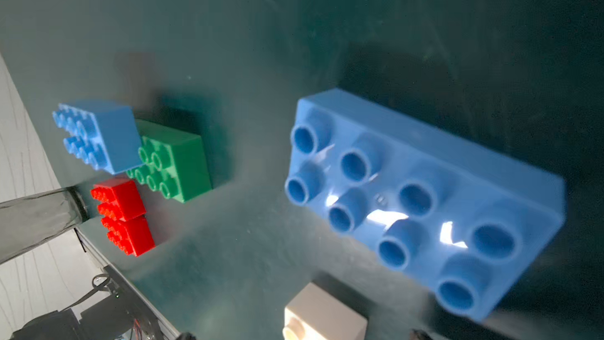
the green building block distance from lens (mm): 151
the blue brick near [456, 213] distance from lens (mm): 64
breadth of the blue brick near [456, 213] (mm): 36
